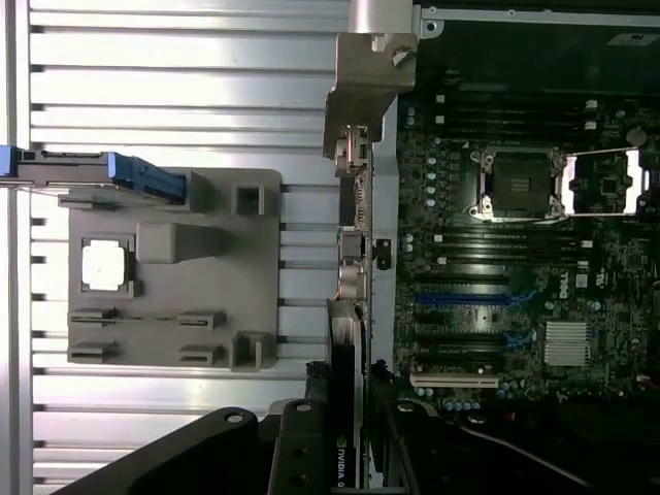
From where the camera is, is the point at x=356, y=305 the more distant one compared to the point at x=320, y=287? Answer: no
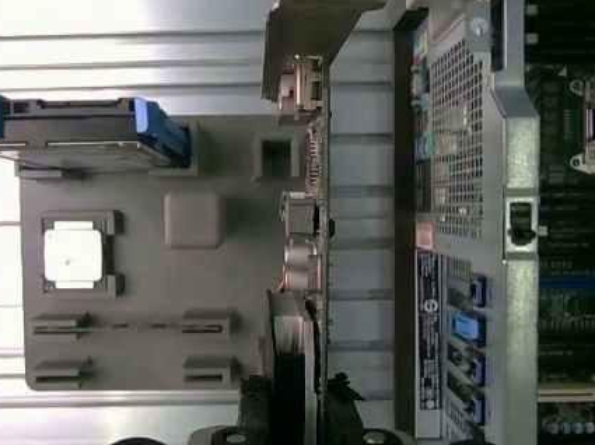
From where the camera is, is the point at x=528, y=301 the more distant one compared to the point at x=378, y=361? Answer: no
